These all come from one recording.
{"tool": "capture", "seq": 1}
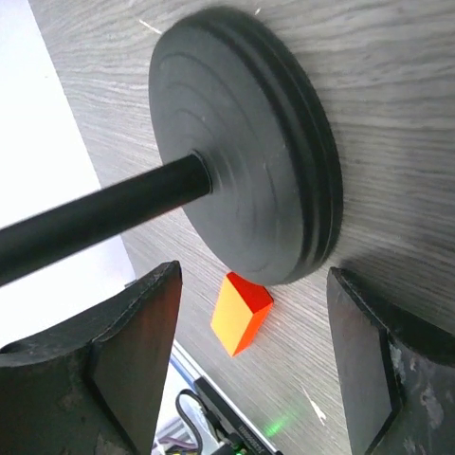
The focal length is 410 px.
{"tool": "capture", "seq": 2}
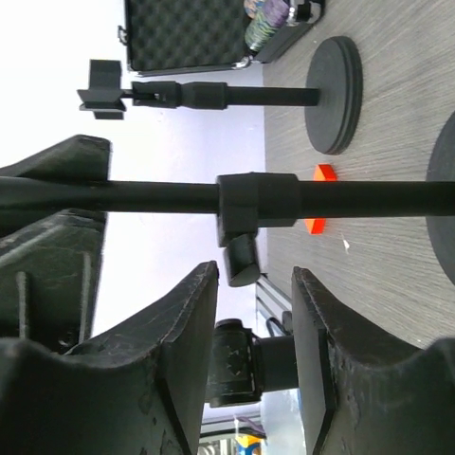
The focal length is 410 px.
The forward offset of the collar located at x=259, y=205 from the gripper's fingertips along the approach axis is 21 millimeters.
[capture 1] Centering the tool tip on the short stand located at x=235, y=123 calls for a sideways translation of 5 millimeters to the left.
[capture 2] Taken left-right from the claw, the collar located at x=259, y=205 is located 3 millimeters to the right.
